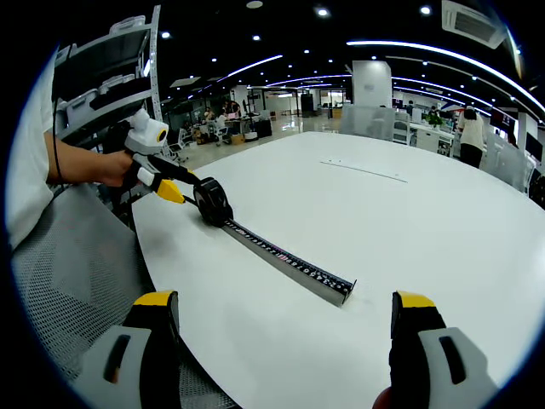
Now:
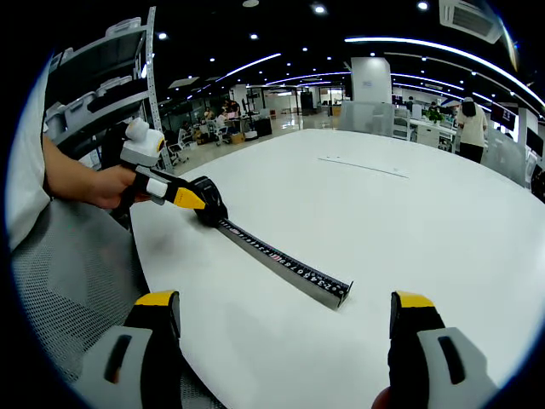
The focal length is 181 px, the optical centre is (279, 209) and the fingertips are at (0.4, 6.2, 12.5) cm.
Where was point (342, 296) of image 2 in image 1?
[347, 294]
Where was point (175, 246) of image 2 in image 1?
[180, 245]
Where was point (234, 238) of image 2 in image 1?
[240, 238]
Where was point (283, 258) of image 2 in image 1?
[289, 258]
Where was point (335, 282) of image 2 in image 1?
[340, 281]
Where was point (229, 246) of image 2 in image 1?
[234, 246]
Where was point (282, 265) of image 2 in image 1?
[288, 264]
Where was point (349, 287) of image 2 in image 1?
[353, 285]
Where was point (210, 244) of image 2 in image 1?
[215, 244]
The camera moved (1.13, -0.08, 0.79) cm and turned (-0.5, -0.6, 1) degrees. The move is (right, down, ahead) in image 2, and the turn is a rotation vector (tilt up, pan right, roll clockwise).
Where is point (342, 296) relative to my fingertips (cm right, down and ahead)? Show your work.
Match in image 1: (347, 294)
Lens distortion: too large to triangulate
Depth by eye ≈ 16.3 cm
Right of the camera ≈ 6.5 cm
Down from the camera ≈ 9.0 cm
From the fingertips = (right, down, depth) - fingertips = (6.5, 9.0, 16.3) - (0.4, 6.2, 12.5) = (6.1, 2.8, 3.8) cm
Between the fingers? no
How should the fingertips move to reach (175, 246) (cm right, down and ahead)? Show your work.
Match in image 1: (180, 245)
Lens distortion: too large to triangulate
Depth by eye ≈ 28.5 cm
Right of the camera ≈ -18.8 cm
Down from the camera ≈ 6.7 cm
From the fingertips = (right, down, depth) - fingertips = (-18.8, 6.7, 28.5) - (0.4, 6.2, 12.5) = (-19.2, 0.5, 16.0) cm
Between the fingers? no
